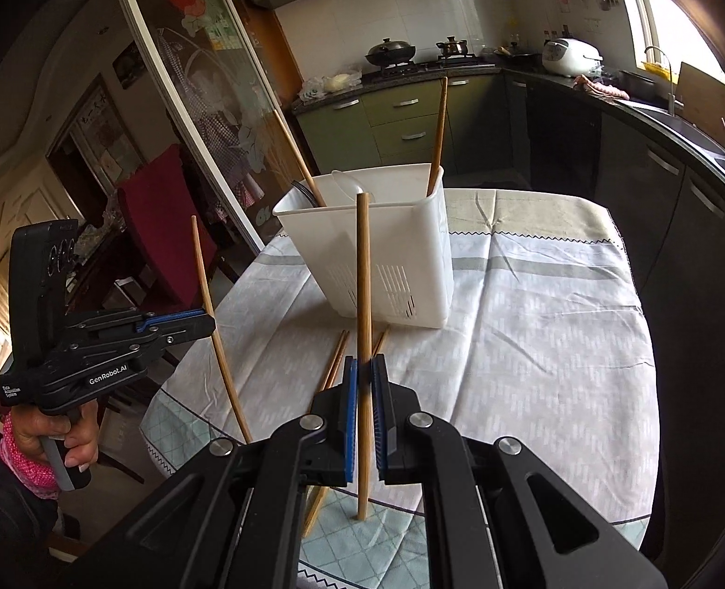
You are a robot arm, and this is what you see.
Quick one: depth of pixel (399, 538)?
6.7 in.
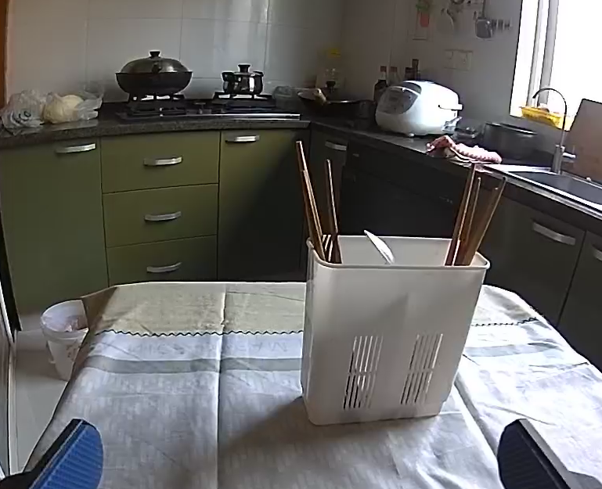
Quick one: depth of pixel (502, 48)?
68.0 in.
